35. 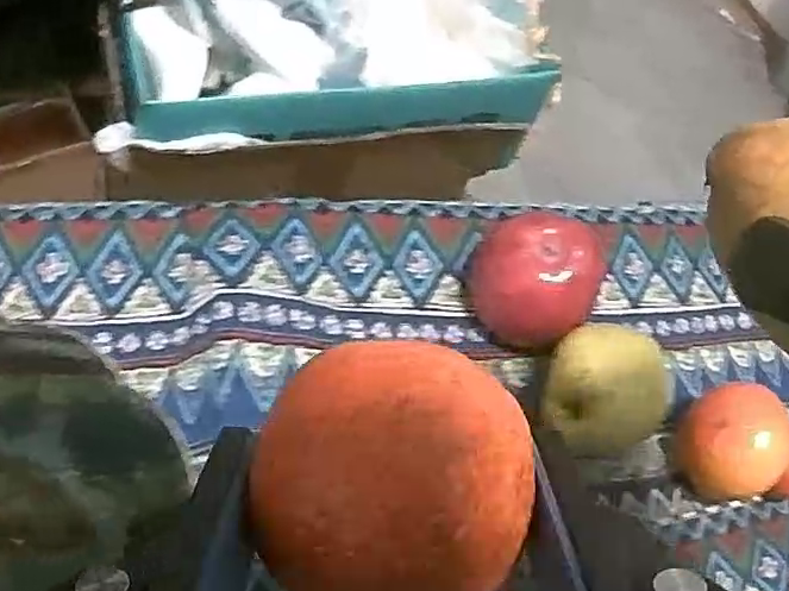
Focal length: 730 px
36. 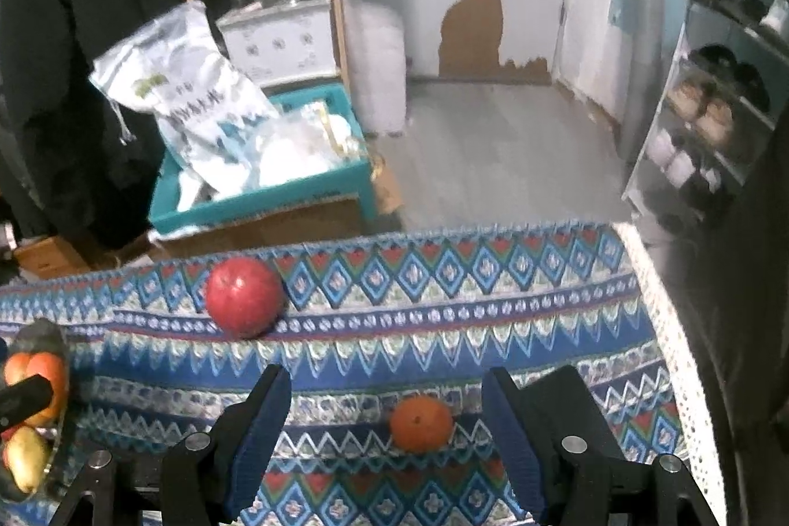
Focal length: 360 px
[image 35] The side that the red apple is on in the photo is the right.
